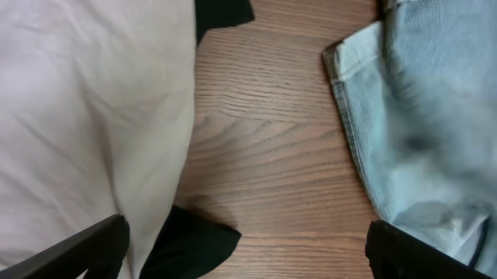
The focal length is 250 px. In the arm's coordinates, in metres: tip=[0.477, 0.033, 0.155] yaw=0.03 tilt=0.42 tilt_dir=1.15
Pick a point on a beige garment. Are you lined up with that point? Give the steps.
Beige garment: at (97, 54)
Spot straight below the gripper: (217, 160)
Error right in the picture ≈ -0.094 m
Error up in the picture ≈ 0.090 m
Picture right, in the arm's axes = (cos(yaw), sin(yaw)) = (cos(0.03), sin(0.03)) = (1.000, 0.030)
Picture up, in the arm's axes = (-sin(yaw), cos(yaw)) = (-0.030, 1.000)
Move = error right × picture right + error up × picture up = -0.094 × (1.000, 0.030) + 0.090 × (-0.030, 1.000) = (-0.097, 0.087) m
Goal = tip + move = (0.477, 0.033) + (-0.097, 0.087) = (0.380, 0.120) m
Distance to move = √((-0.097)² + 0.087²) = 0.130 m
Lined up (within 0.02 m)? 0.130 ≥ 0.02, so no
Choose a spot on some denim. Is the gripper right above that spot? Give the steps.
Denim: at (413, 67)
Spot straight below the gripper: (217, 160)
Error right in the picture ≈ 0.220 m
Error up in the picture ≈ 0.103 m
Picture right, in the arm's axes = (cos(yaw), sin(yaw)) = (cos(0.03), sin(0.03)) = (1.000, 0.030)
Picture up, in the arm's axes = (-sin(yaw), cos(yaw)) = (-0.030, 1.000)
Move = error right × picture right + error up × picture up = 0.220 × (1.000, 0.030) + 0.103 × (-0.030, 1.000) = (0.217, 0.110) m
Goal = tip + move = (0.477, 0.033) + (0.217, 0.110) = (0.694, 0.143) m
Distance to move = √(0.217² + 0.110²) = 0.243 m
Lined up (within 0.02 m)? 0.243 ≥ 0.02, so no
